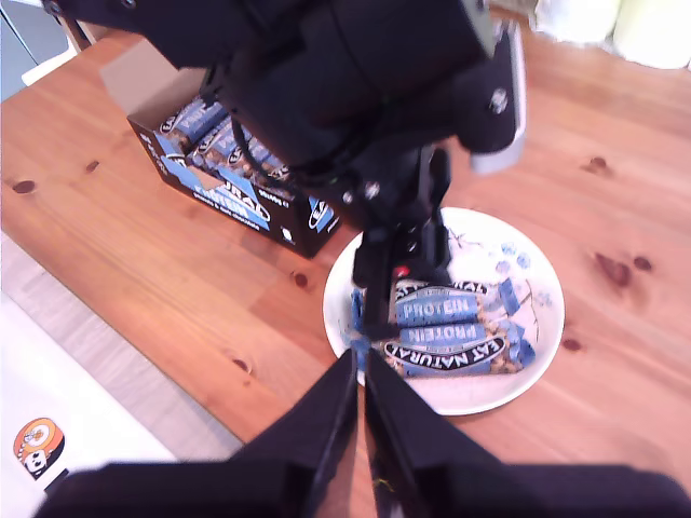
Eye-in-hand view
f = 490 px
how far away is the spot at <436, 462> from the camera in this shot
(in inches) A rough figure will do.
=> I'd estimate 3 in.
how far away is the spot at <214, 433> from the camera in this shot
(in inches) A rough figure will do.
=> I'd estimate 16 in.
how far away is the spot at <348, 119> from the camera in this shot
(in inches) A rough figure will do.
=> I'd estimate 8 in.
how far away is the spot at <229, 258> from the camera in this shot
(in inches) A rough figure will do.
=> I'd estimate 20 in.
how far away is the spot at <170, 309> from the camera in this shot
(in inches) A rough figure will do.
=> I'd estimate 19 in.
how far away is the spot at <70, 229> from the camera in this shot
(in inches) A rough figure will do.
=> I'd estimate 22 in.
